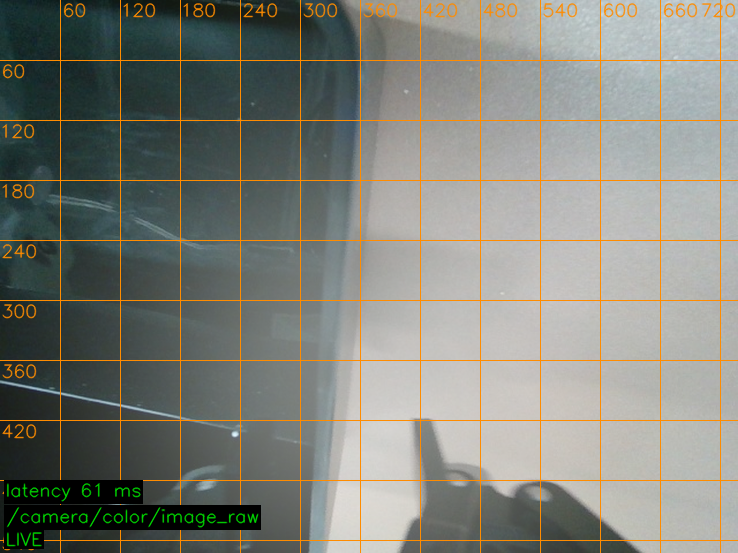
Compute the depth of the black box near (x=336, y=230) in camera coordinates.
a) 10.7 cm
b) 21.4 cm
a)
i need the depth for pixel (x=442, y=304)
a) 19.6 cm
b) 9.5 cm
a)
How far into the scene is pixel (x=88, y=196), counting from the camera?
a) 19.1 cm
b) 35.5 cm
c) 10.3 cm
a)
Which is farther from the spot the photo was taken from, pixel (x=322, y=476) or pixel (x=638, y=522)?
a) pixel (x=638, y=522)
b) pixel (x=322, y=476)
a)
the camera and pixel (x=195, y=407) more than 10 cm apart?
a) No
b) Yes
b)
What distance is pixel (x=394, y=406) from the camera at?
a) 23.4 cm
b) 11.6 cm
a)
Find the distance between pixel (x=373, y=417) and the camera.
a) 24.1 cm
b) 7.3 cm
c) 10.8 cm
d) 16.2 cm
a)
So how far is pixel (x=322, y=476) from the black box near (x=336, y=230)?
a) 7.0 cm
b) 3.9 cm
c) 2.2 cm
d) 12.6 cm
a)
